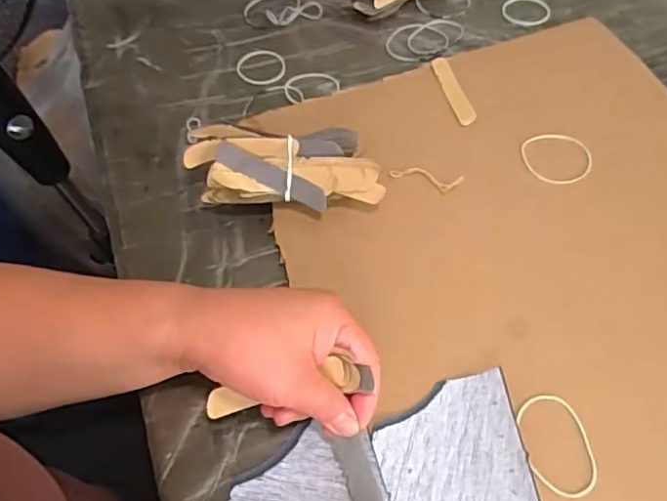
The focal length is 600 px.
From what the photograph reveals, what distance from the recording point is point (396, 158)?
480mm

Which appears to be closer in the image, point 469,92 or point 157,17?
point 469,92

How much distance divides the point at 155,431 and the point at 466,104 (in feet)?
1.169

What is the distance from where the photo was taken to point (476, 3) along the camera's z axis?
2.026 ft

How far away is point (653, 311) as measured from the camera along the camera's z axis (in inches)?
15.34

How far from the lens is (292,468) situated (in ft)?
1.183

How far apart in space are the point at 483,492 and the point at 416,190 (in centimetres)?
23.3

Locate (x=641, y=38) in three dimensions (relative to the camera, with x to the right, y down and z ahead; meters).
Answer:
(0.303, -0.208, 0.570)

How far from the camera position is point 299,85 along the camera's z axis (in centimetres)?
56.3

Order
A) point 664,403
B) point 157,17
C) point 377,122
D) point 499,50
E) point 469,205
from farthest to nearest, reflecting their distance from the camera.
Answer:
point 157,17 > point 499,50 > point 377,122 > point 469,205 > point 664,403

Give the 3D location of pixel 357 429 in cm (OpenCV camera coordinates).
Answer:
(1.5, 10.4, 34.6)

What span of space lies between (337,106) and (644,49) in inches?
12.01

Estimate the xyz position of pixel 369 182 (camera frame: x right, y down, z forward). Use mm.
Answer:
(27, -50, 437)

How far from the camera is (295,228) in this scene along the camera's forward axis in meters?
0.461

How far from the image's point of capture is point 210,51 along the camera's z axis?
59.3 cm

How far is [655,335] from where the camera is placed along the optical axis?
1.249 feet

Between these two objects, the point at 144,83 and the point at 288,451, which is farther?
the point at 144,83

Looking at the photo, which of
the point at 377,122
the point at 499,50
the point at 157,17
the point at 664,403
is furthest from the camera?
the point at 157,17

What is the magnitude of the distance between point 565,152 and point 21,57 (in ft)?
3.967

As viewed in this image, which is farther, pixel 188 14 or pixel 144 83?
pixel 188 14

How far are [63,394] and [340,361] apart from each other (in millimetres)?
165

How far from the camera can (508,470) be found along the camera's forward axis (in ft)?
1.087

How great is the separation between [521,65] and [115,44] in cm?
38.8
